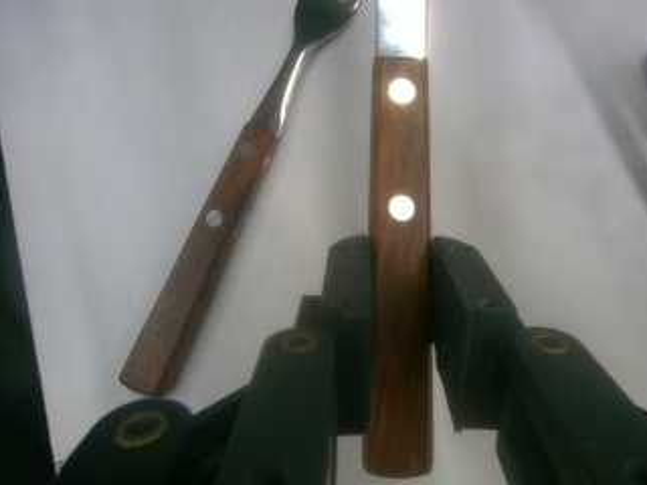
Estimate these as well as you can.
Relative to the camera, the spot at pixel (486, 176) sits at a depth of 15.4cm.
The 3D distance between the spot at pixel (1, 386) and the spot at pixel (637, 199) comes to 28.8cm.
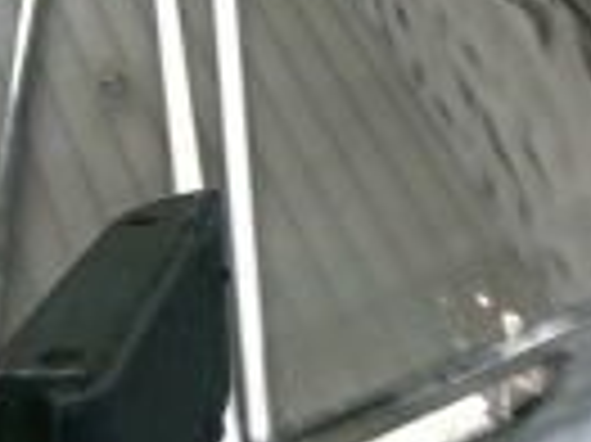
Relative to the camera, the spot at pixel (15, 214) sits at a depth of 24.2cm.
The 3D distance between the spot at pixel (209, 29) and the spot at pixel (223, 146) comes to 4.1cm.
